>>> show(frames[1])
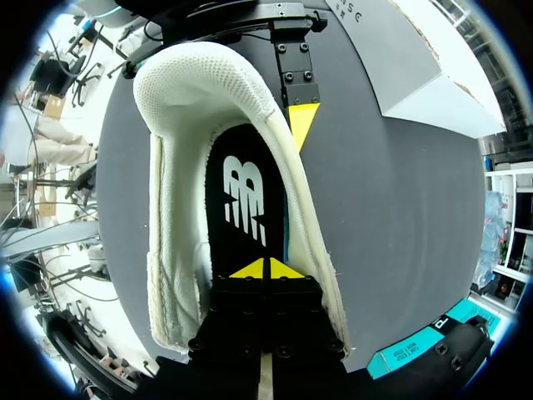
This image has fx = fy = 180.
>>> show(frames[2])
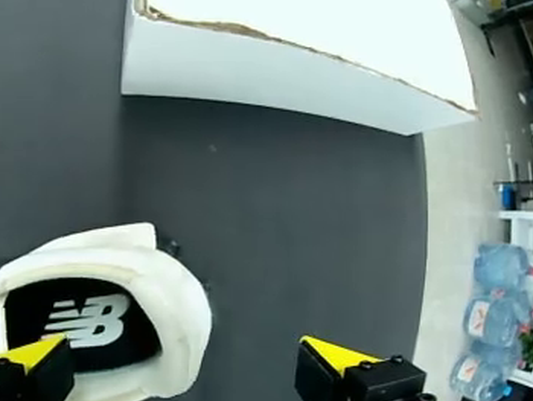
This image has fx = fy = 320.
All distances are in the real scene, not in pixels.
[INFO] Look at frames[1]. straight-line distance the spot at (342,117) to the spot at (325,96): 1 inch.
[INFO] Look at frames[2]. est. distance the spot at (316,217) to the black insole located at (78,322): 8 inches.
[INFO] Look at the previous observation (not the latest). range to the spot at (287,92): 4 inches.
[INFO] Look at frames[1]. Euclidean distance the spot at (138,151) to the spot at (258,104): 7 inches.
